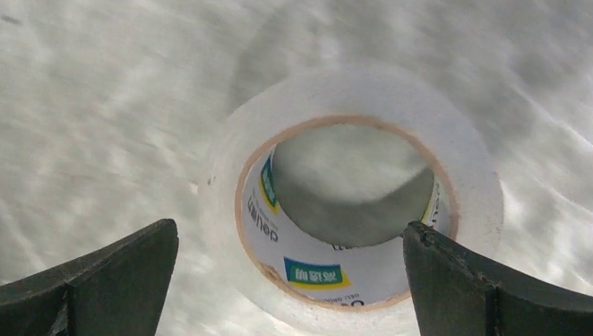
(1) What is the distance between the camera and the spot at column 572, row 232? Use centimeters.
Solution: 17.0 cm
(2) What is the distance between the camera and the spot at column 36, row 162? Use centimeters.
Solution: 21.8 cm
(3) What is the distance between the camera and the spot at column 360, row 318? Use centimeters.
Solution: 16.5 cm
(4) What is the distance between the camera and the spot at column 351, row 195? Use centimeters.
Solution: 18.6 cm
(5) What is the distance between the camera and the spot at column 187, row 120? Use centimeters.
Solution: 19.0 cm
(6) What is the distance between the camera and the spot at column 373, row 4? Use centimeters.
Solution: 15.6 cm
